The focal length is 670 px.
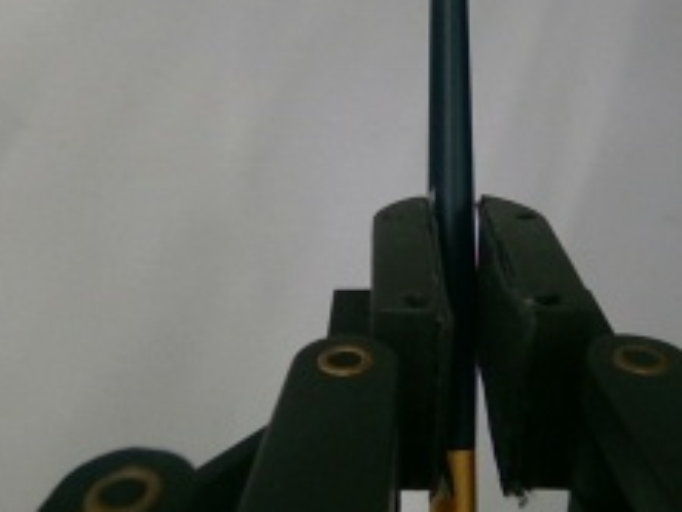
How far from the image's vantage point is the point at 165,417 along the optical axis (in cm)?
19.8

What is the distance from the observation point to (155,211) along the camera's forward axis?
0.215m

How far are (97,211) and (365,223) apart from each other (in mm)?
86

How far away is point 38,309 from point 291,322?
0.256 ft

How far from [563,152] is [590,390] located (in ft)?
0.494

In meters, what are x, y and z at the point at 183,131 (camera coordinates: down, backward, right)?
(-0.041, -0.222, -0.051)

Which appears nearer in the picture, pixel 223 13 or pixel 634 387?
pixel 634 387

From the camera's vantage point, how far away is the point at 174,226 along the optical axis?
213 mm

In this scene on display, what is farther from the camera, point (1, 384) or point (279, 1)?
point (279, 1)

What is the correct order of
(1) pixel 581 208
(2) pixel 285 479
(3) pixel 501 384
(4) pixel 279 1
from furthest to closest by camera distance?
(4) pixel 279 1 > (1) pixel 581 208 > (3) pixel 501 384 > (2) pixel 285 479

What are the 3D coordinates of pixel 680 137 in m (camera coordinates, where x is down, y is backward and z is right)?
(-0.037, -0.202, 0.107)

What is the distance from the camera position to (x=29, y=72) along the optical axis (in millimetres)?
234

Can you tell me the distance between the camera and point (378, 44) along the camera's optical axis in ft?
0.729

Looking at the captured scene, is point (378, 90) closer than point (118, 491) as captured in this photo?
No

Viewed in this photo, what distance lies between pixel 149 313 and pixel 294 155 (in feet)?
0.215

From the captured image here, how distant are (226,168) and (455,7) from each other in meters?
0.138

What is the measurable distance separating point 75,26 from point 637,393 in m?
0.232

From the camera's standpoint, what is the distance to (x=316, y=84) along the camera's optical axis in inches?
8.70

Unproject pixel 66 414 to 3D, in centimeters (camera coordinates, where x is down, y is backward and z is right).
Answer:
(4.6, -20.1, -7.9)

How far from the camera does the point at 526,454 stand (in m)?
0.079

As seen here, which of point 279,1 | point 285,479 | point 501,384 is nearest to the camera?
point 285,479

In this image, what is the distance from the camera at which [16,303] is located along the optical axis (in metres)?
0.212

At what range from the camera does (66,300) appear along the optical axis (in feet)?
0.691
